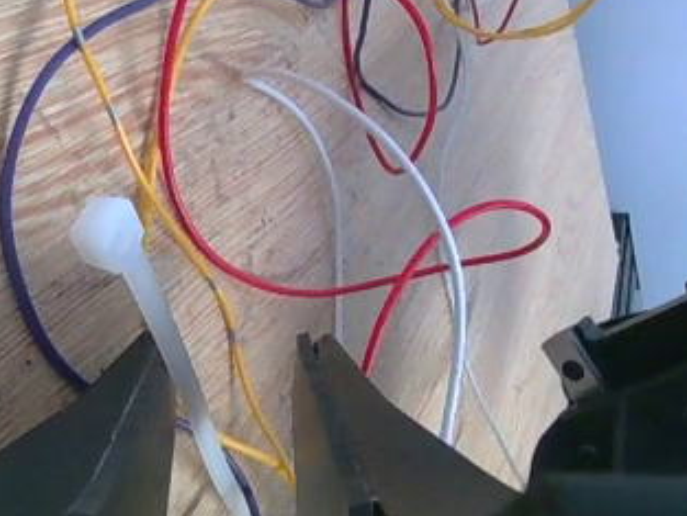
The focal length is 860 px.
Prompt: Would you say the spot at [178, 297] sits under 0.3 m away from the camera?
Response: yes

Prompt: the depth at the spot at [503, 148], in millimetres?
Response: 424 mm

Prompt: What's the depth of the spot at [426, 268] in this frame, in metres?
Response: 0.297 m

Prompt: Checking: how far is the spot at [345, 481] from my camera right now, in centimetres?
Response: 8.2 cm

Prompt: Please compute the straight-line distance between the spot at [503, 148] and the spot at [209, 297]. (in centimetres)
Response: 27.5 cm

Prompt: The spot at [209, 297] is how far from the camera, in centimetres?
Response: 17.6 cm

